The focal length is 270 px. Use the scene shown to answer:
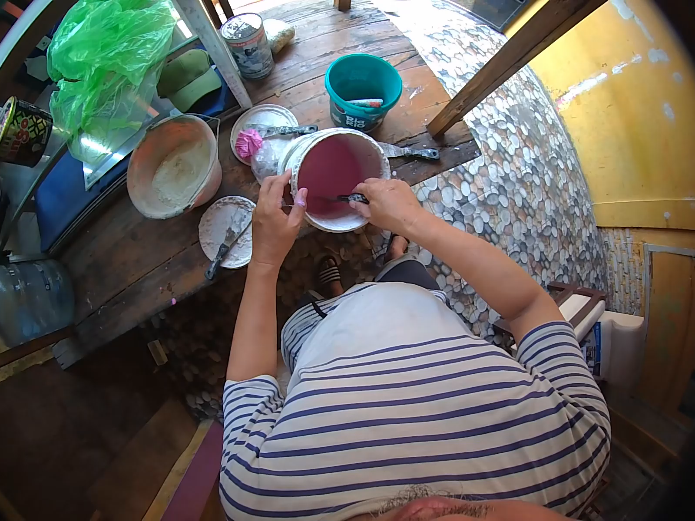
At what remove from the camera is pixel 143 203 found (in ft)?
1.509

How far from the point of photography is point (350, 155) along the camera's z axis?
1.873 ft

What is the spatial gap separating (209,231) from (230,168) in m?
0.173

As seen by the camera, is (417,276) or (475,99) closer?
(475,99)

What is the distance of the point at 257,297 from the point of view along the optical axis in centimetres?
39.2

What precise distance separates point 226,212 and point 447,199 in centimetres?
118.9

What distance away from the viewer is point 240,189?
0.620 meters

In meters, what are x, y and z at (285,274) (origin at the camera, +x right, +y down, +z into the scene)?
(-0.320, 0.074, 1.351)

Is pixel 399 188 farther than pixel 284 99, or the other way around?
pixel 284 99

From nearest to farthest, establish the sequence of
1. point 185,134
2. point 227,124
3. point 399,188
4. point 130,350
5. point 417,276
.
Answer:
point 399,188 < point 185,134 < point 227,124 < point 417,276 < point 130,350

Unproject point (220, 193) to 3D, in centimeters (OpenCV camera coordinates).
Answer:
(-32.3, -17.5, 61.7)

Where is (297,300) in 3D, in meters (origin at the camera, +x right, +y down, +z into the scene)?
(-0.256, 0.206, 1.338)

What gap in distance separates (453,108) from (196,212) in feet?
2.232

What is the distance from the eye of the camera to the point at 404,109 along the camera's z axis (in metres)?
0.650

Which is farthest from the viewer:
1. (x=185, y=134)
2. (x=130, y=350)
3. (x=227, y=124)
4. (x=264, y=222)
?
(x=130, y=350)

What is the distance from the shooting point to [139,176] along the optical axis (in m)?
0.465

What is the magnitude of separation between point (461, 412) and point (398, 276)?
70.8 cm

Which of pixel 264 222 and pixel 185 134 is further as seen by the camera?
pixel 185 134

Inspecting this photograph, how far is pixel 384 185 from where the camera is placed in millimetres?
419

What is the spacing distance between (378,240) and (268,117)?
906mm

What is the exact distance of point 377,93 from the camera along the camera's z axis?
22.98 inches

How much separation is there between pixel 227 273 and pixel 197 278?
0.282 ft

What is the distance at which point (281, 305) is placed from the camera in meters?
1.383
